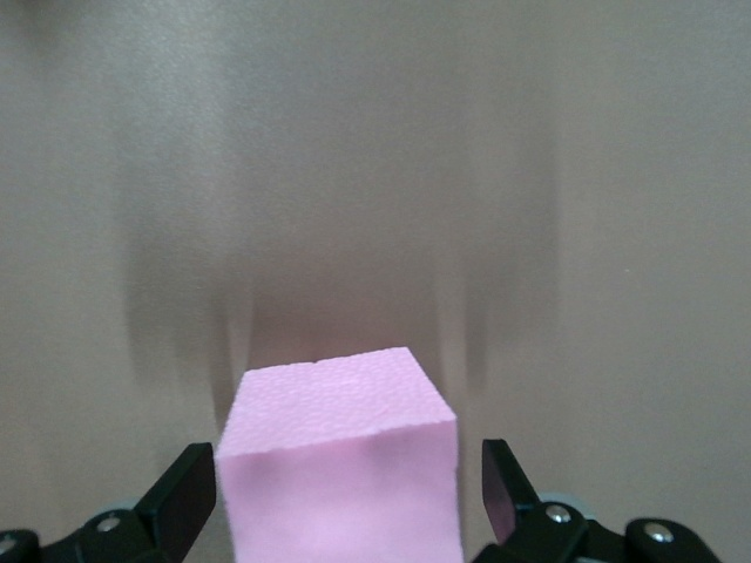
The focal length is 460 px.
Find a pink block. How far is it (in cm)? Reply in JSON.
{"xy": [337, 450], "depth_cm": 11.2}
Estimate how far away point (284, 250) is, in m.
0.161
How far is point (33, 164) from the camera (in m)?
0.144
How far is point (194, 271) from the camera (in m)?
0.157
